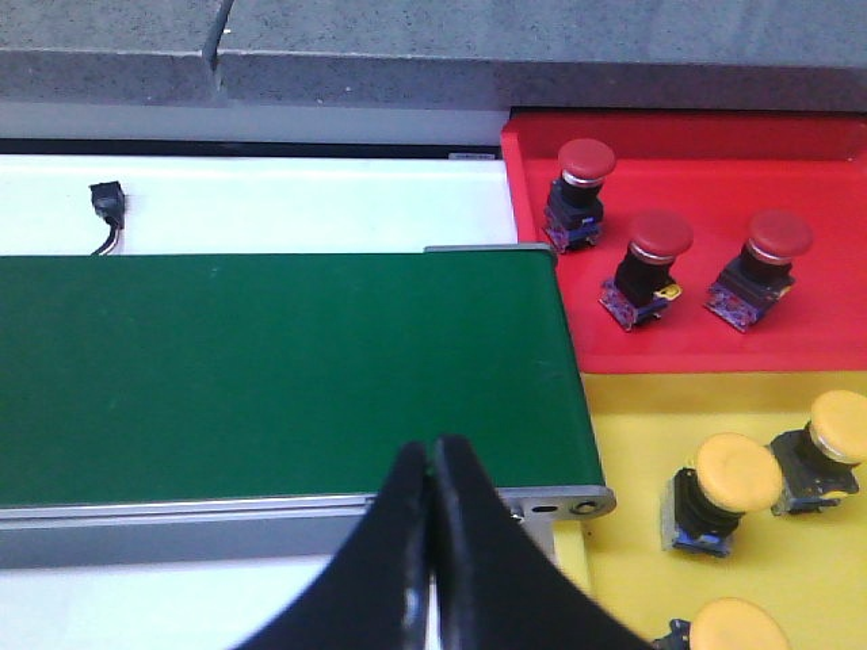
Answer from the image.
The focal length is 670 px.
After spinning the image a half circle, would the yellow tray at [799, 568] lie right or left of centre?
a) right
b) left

b

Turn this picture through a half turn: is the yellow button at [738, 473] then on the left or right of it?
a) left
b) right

a

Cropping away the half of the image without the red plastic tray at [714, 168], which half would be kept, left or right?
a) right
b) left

a

